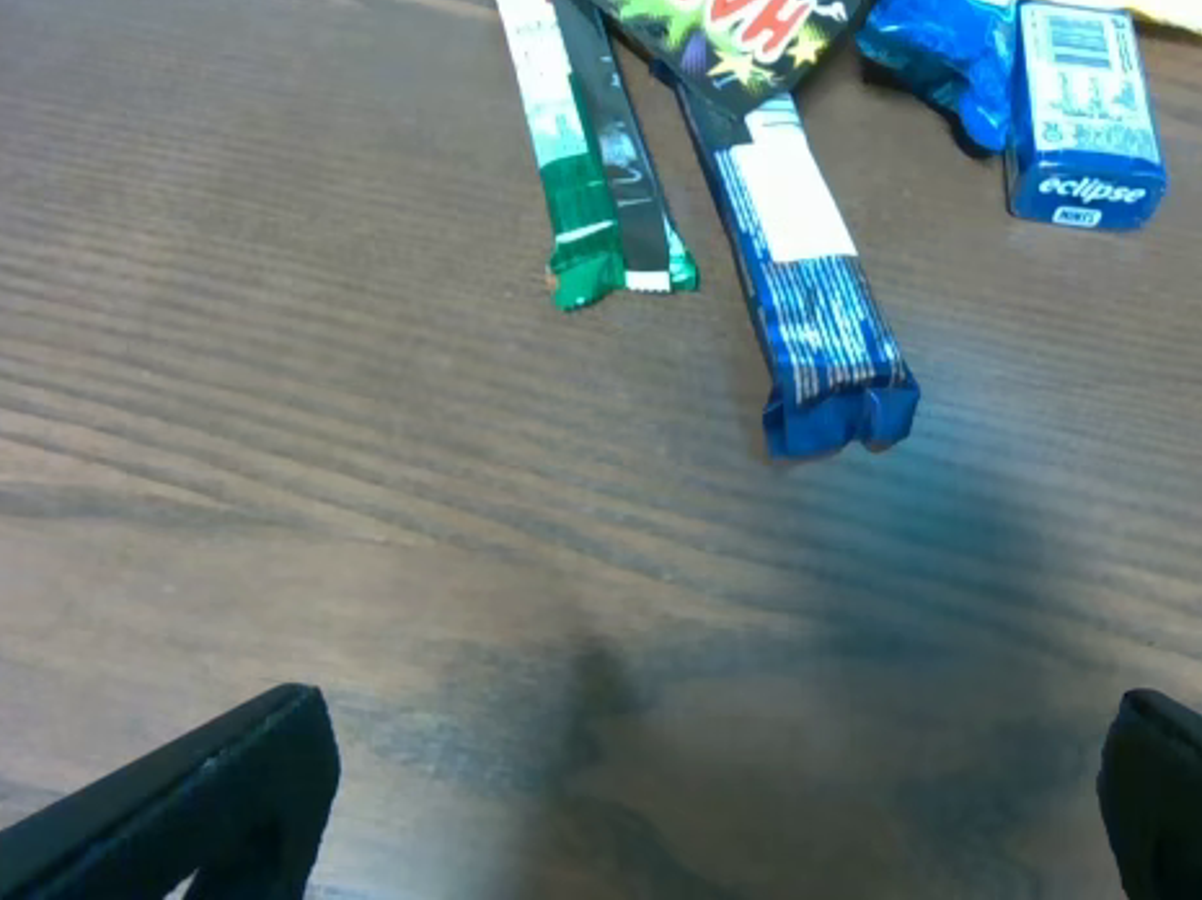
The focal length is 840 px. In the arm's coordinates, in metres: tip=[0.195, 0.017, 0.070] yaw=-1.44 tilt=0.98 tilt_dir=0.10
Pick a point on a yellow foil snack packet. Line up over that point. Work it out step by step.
Yellow foil snack packet: pixel (1180, 6)
Going straight down, the gripper lands at: (682, 810)
Gap right in the image ≈ 0.158 m
Gap up in the image ≈ 0.247 m
Image right, in the arm's axes = (cos(yaw), sin(yaw)) = (cos(-1.44), sin(-1.44)) = (0.130, -0.991)
Image up, in the arm's axes = (-sin(yaw), cos(yaw)) = (0.991, 0.130)
Move = gap right × image right + gap up × image up = 0.158 × (0.130, -0.991) + 0.247 × (0.991, 0.130) = (0.265, -0.124) m
New position = tip + move = (0.195, 0.017) + (0.265, -0.124) = (0.460, -0.107) m
Distance to move = √(0.265² + (-0.124)²) = 0.293 m
Lined up before the move (within 0.02 m)? 0.293 ≥ 0.02, so no
